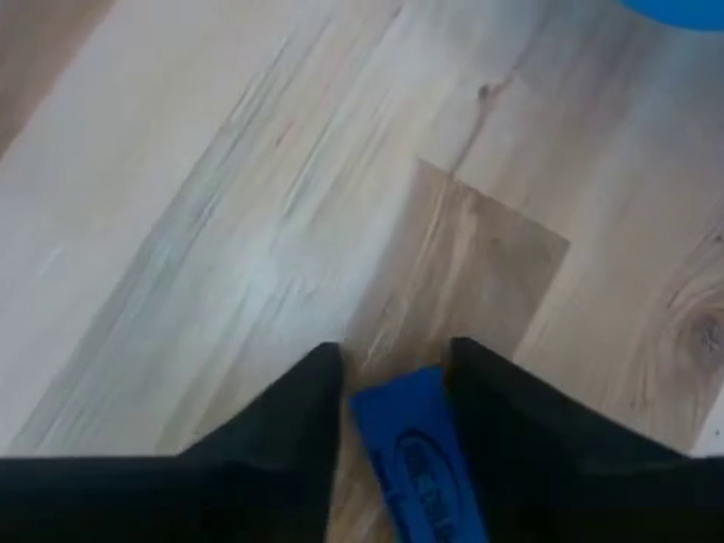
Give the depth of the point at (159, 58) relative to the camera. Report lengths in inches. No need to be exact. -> approximately 5 inches
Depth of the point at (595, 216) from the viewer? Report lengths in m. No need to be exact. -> approximately 0.12 meters
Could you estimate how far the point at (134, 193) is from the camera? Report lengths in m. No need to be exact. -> approximately 0.12 meters
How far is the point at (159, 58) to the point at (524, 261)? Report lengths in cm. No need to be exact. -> approximately 10 centimeters
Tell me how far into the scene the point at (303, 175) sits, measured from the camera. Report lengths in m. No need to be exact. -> approximately 0.12 meters
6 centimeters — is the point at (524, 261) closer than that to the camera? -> nope
